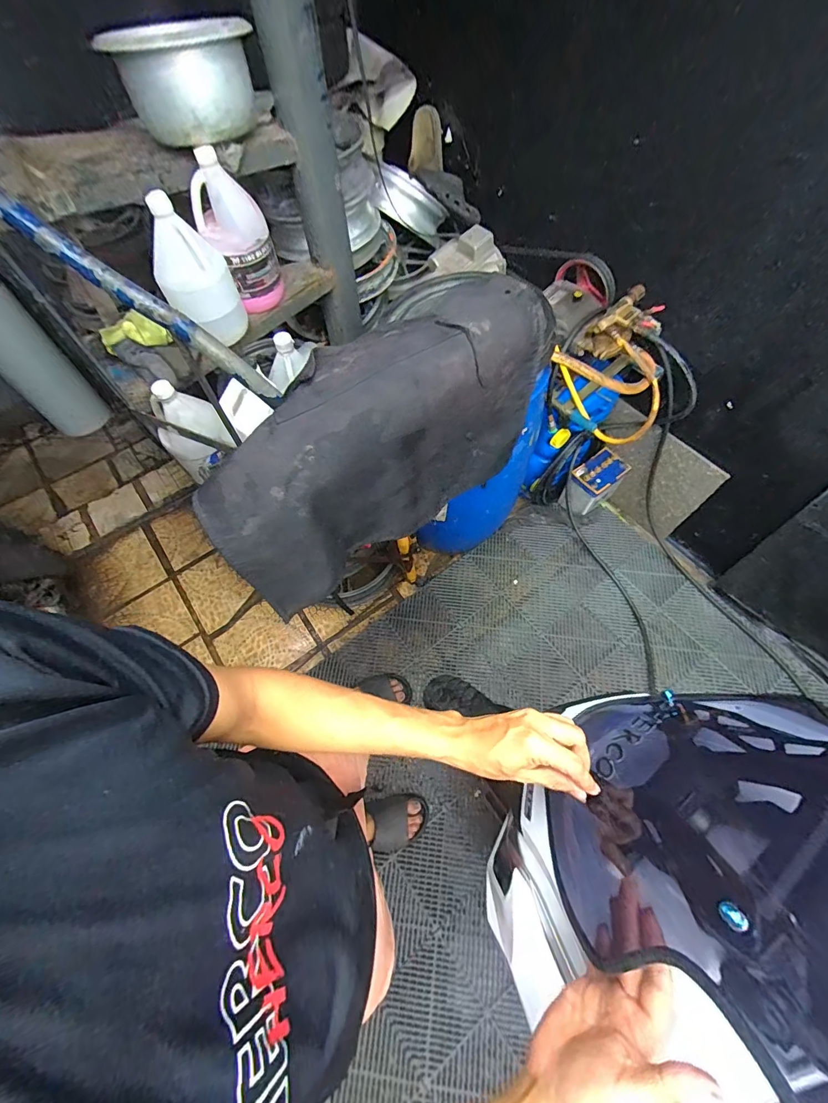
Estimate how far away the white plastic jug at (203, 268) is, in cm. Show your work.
Endpoints: (145, 202), (248, 316)
Actual size ≈ 33.6 cm
Size in pixels = √((248 − 145)² + (316 − 202)²) = 154 px
Focal length ≈ 420 px
Distance from the camera = focal length × actual size ÷ size in pixels = 420 × 33.6 ÷ 154 = 91.6 cm
